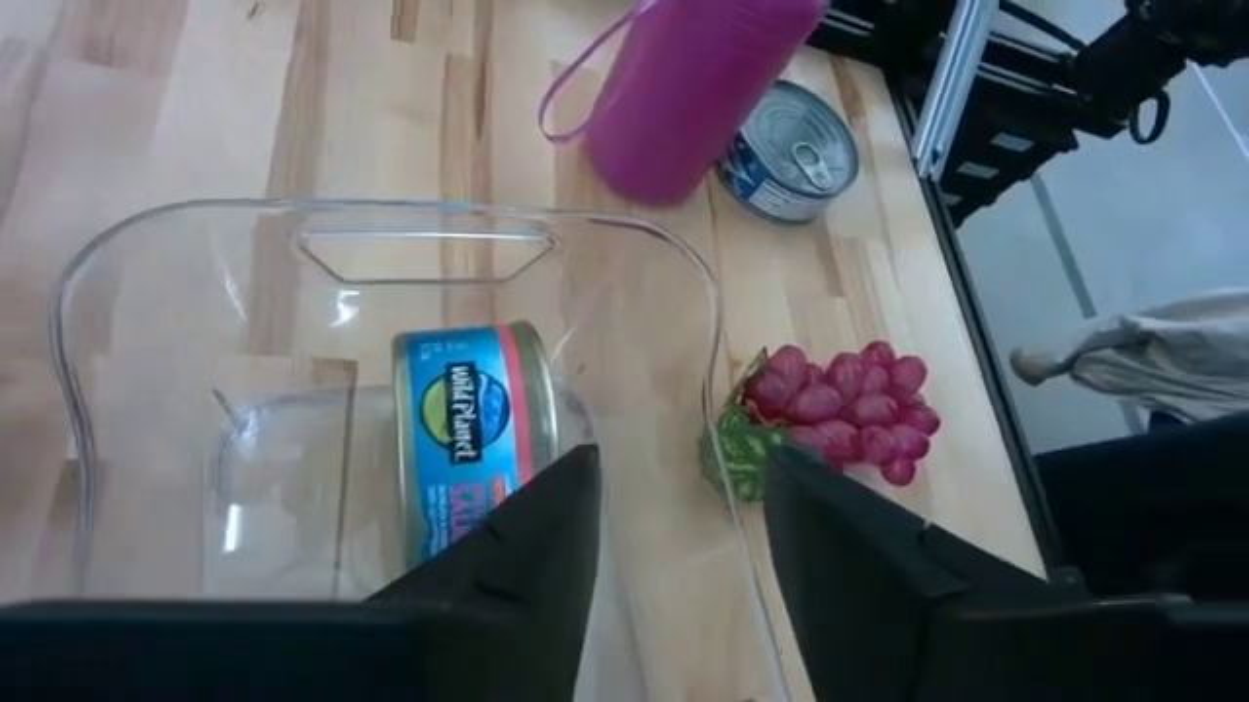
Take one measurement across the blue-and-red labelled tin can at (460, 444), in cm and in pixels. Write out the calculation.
Physical span ~ 4.4 cm
Opposite edges: (398, 450), (556, 436)
Span in the image = sqrt((556 - 398)**2 + (450 - 436)**2) = 159 px
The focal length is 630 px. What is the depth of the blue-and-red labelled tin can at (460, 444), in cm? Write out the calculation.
Depth = focal length * physical span / span in the image = 630 * 4.4 / 159 = 17.4 cm
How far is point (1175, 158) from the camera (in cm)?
257.1
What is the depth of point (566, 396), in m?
0.287
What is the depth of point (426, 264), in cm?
28.7
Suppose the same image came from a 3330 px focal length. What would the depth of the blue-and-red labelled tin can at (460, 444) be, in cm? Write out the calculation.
Depth = focal length * physical span / span in the image = 3330 * 4.4 / 159 = 92.2 cm
